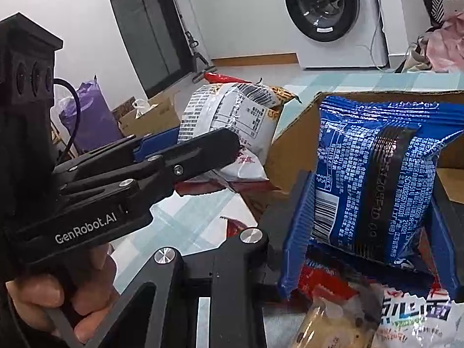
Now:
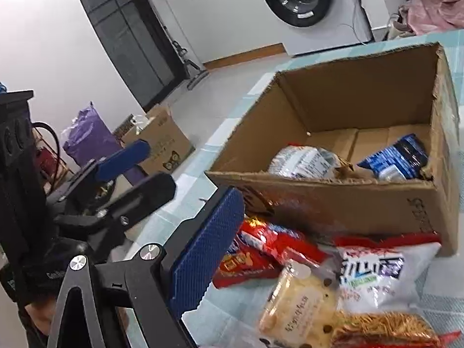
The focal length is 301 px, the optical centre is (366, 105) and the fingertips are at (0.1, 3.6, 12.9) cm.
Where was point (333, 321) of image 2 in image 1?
out of view
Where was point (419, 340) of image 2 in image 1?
out of view
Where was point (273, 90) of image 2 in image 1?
[312, 109]
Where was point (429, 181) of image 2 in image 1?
out of view
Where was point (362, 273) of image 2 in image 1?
[408, 314]
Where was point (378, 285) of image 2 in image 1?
[427, 327]
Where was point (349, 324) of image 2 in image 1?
out of view
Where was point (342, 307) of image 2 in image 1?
[380, 347]
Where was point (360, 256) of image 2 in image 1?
[404, 297]
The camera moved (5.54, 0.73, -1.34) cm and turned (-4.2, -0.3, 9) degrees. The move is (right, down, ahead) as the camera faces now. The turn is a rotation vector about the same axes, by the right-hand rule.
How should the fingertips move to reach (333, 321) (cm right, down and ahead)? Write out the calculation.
Match in image 1: out of view, so can't triangulate
Depth by eye ≈ 19.4 cm
Right of the camera ≈ -2.6 cm
Down from the camera ≈ 17.2 cm
From the fingertips = (right, down, depth) − fingertips = (-2.6, 17.2, 19.4) − (0.1, 3.6, 12.9) = (-2.7, 13.6, 6.5) cm
Between the fingers? no
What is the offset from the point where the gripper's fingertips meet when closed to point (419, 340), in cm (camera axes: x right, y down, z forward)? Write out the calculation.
Match in image 1: out of view, so can't triangulate
Depth by eye ≈ 15.1 cm
Right of the camera ≈ 3.5 cm
Down from the camera ≈ 15.5 cm
From the fingertips = (right, down, depth) − fingertips = (3.5, 15.5, 15.1) − (0.1, 3.6, 12.9) = (3.4, 11.9, 2.2) cm
Between the fingers? no
